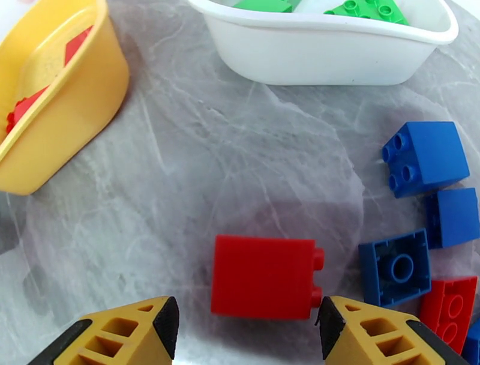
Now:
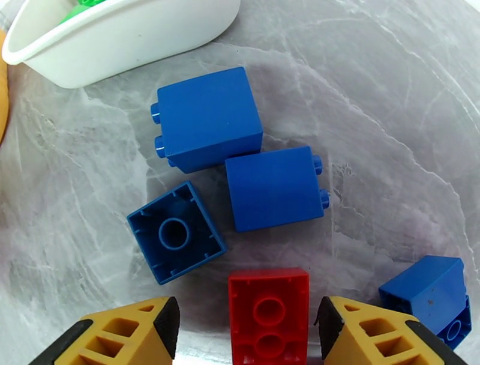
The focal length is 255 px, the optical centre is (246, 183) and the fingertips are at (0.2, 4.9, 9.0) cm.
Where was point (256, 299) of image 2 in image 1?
[451, 297]
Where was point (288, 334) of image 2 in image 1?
[460, 323]
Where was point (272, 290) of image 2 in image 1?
[460, 289]
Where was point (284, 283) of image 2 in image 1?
[466, 284]
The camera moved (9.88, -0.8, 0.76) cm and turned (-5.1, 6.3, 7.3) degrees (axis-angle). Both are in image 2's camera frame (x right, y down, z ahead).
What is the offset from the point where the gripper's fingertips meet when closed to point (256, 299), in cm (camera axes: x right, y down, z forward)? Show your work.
Same point in image 1: (451, 297)
Lens distortion: too large to triangulate
Depth by eye: about 9.3 cm
Right of the camera: about 0.4 cm
Down from the camera: about 4.6 cm
Offset = (right, down, depth) - fingertips = (0.4, 4.6, 9.3) - (0.2, 4.9, 9.0) = (0.2, -0.3, 0.3) cm
Between the fingers? yes
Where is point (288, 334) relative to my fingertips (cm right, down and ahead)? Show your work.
Same point in image 1: (460, 323)
Lens distortion: too large to triangulate
Depth by eye: about 9.0 cm
Right of the camera: about 1.7 cm
Down from the camera: about 6.2 cm
Offset = (right, down, depth) - fingertips = (1.7, 6.2, 9.0) - (0.2, 4.9, 9.0) = (1.5, 1.3, 0.0) cm
Between the fingers? maybe
